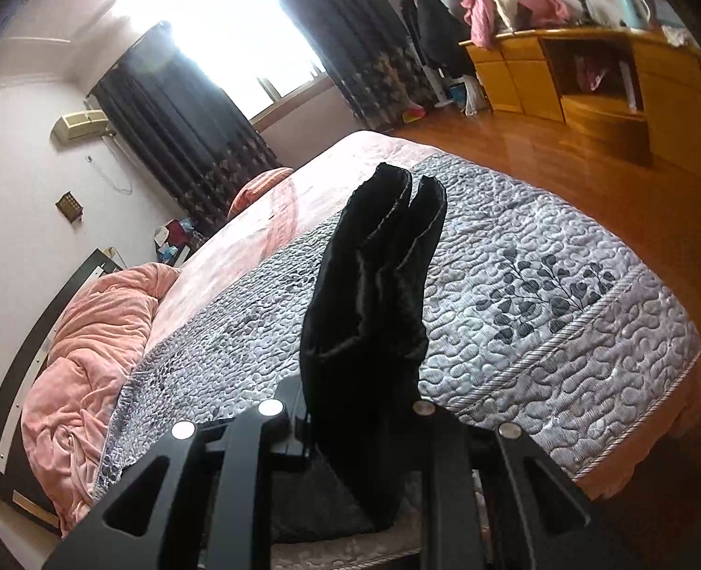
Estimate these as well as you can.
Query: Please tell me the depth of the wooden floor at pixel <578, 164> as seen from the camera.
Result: approximately 104.0cm
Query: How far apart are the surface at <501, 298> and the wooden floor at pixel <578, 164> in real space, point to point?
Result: approximately 136.5cm
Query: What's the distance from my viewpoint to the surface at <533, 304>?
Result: approximately 31.5cm
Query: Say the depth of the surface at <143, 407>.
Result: approximately 66.7cm
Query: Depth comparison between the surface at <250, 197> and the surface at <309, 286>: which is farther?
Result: the surface at <250, 197>
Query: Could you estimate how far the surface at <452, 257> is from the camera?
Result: approximately 44.8cm
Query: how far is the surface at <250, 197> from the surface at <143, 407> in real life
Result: approximately 155.0cm
